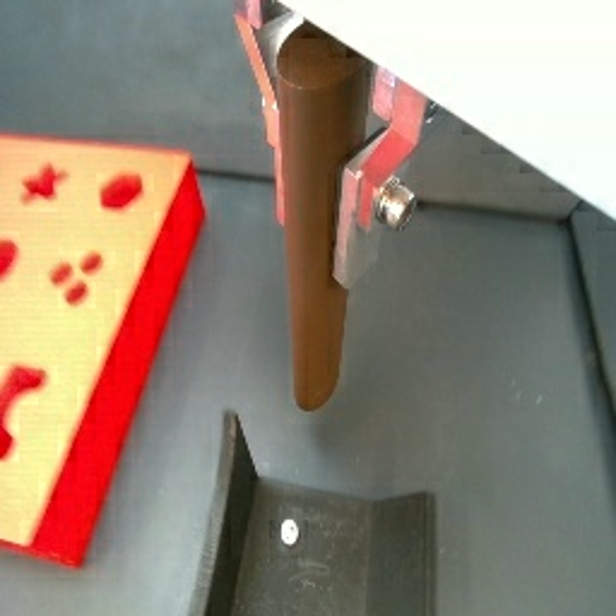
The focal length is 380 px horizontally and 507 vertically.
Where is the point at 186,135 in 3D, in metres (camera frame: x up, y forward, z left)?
(0.129, 0.369, 0.112)

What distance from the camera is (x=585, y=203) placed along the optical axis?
1.019ft

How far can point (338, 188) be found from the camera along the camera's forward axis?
0.394 ft

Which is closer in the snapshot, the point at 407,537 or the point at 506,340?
the point at 407,537

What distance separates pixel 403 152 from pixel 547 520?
0.669 ft

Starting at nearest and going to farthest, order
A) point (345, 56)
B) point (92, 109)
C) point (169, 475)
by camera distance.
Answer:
point (345, 56)
point (169, 475)
point (92, 109)

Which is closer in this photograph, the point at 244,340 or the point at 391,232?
the point at 244,340

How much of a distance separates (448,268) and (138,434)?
25.4cm

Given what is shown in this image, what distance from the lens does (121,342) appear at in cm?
24.2

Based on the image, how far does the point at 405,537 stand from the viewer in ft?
0.63

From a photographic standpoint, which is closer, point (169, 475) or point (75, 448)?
point (75, 448)

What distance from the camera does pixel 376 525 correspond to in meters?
0.21

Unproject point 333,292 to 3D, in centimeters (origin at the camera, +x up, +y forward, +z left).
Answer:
(0.6, 16.4, -1.4)

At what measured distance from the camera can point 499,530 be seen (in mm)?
217

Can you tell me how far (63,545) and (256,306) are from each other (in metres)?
0.17

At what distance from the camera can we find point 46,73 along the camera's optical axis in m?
0.39

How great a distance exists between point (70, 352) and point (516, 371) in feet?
0.96

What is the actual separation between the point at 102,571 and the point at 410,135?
0.786ft

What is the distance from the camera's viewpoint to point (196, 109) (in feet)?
1.19

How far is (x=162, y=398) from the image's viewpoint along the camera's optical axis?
26.7 cm

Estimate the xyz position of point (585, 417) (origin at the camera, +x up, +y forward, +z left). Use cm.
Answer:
(-5.3, 24.4, -18.7)

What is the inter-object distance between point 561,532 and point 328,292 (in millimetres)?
180

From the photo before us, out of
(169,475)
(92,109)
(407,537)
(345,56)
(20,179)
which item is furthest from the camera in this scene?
(92,109)
